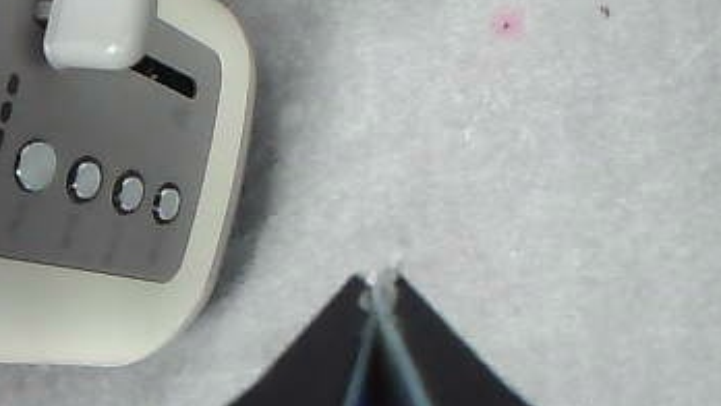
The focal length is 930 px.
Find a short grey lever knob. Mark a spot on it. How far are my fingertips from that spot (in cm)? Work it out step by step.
Where the fingertips would meet: pixel (392, 293), depth ~ 13.4 cm
Short grey lever knob: pixel (100, 15), depth ~ 23.6 cm
Ahead = object depth - fingertip depth = 23.6 - 13.4 = 10.2 cm
Right of the fingertips ~ -7.4 cm
Down from the fingertips ~ -5.1 cm
Straight-line distance = sqrt(ahead**2 + right**2 + down**2) = sqrt(10.2**2 + (-7.4)**2 + (-5.1)**2) = 13.6 cm
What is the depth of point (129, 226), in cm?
29.4
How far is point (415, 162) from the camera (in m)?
0.349
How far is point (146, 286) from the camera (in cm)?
30.8
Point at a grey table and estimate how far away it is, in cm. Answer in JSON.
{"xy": [709, 34], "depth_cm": 32.4}
